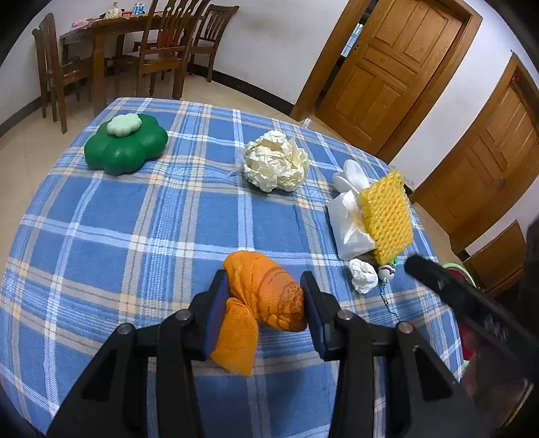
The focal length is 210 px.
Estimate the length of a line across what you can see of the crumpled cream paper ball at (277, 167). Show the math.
Actual span ~ 6.3 cm
Edge pixels: (250, 141), (297, 186)
Apparent span = sqrt((297 - 250)**2 + (186 - 141)**2) = 65 px
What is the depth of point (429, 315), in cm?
18.5
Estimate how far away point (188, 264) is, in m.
0.141
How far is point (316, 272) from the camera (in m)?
0.174
